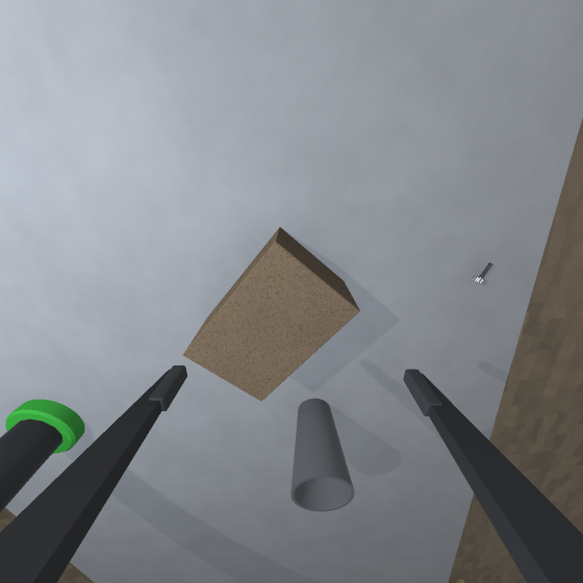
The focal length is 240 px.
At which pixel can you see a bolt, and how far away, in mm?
[482, 274], 243 mm

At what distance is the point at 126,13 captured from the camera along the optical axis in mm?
170

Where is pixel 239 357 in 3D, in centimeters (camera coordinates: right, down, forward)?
(-4.6, 5.9, 21.1)

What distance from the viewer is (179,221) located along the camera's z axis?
0.752 ft

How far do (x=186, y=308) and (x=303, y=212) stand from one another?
0.548 ft

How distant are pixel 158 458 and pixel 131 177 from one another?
414 mm

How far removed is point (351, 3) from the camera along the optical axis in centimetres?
16.8

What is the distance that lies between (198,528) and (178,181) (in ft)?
2.07

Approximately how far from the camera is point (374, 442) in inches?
14.26

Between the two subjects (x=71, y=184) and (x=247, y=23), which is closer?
(x=247, y=23)

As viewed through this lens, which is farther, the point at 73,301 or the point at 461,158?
the point at 73,301

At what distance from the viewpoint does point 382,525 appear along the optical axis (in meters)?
0.46

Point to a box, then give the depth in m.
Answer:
[273, 318], 0.194 m

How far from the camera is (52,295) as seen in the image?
0.860 feet

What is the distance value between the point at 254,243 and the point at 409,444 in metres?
0.38

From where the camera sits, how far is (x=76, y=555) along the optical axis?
0.52 meters

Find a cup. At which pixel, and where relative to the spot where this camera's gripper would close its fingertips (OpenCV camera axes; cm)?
(319, 461), offset (2.7, 13.5, 12.8)

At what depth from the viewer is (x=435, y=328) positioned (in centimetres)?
27.8

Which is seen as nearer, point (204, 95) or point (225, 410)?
point (204, 95)

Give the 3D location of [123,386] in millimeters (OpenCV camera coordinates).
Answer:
(-226, 128, 317)
